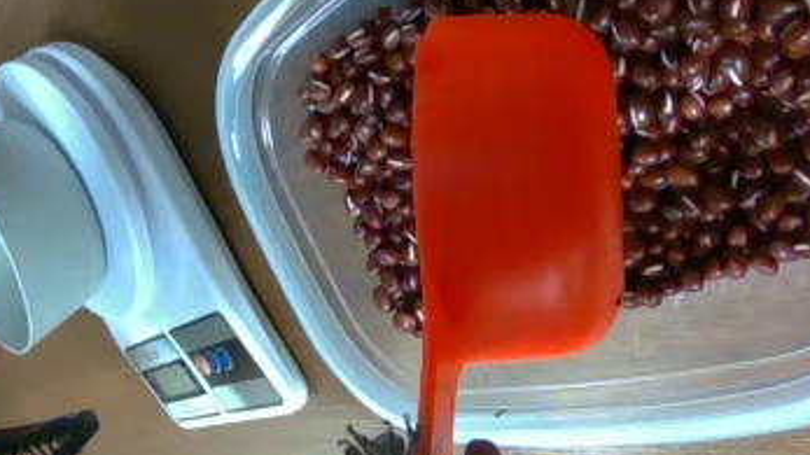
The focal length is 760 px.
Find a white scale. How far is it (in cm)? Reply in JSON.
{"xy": [171, 302], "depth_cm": 39.0}
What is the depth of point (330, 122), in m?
0.20
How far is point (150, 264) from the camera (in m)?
0.37
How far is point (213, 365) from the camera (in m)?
0.39
